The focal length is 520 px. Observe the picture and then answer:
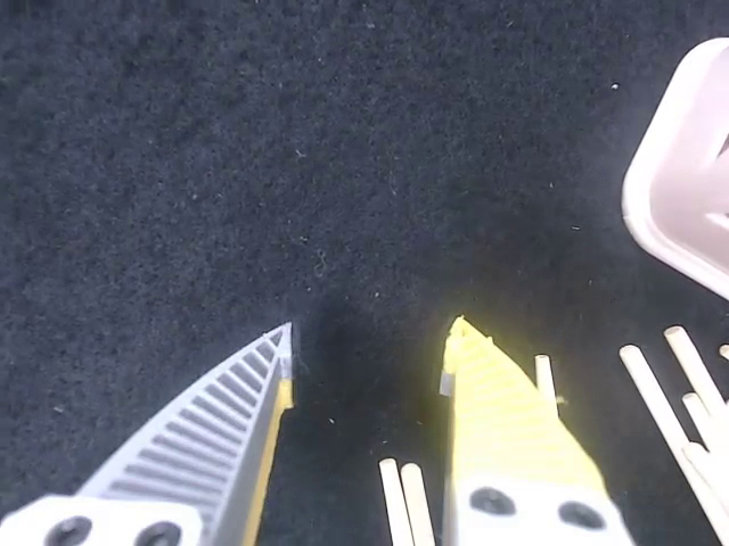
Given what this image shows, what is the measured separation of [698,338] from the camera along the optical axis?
6.28 inches

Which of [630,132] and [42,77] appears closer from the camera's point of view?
[42,77]

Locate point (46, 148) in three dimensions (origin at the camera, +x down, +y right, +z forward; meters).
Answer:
(-0.029, -0.076, 0.129)

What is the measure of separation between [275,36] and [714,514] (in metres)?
0.193

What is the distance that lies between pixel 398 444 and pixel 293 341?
0.041 m

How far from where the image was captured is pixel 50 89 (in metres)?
0.129

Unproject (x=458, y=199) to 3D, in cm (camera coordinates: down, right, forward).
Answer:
(-1.9, 3.1, 14.8)

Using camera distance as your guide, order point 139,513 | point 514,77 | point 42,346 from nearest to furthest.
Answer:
point 139,513 → point 42,346 → point 514,77

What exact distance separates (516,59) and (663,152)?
0.166 ft

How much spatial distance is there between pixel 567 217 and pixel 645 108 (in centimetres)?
4.2

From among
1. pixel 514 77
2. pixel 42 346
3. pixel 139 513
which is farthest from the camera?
pixel 514 77

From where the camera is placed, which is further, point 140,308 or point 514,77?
point 514,77

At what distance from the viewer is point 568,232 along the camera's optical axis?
0.154 meters

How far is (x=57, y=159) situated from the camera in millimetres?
129

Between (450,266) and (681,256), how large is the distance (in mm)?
66

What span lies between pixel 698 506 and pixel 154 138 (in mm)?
192

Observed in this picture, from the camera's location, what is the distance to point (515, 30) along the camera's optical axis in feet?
0.501

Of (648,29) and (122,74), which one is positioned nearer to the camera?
(122,74)

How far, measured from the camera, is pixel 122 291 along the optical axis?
0.132 metres

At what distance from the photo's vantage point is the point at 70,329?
5.09 inches

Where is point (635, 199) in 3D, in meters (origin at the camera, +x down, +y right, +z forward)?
(-0.020, 0.084, 0.154)

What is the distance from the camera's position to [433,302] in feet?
0.481

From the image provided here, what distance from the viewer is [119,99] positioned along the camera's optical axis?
132mm
